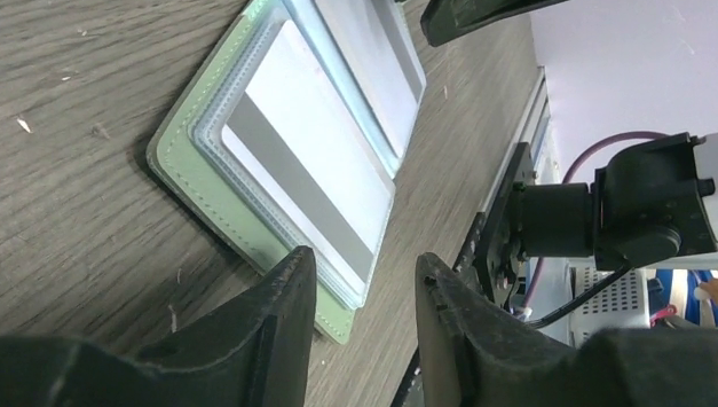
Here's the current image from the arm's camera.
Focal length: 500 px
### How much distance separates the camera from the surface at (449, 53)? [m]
0.320 metres

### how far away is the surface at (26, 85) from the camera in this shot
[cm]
9.7 centimetres

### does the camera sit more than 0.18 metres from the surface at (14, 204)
nope

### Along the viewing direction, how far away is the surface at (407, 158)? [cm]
25.6 centimetres

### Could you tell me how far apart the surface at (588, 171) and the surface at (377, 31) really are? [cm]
57.9 centimetres

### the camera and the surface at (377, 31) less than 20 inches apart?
yep

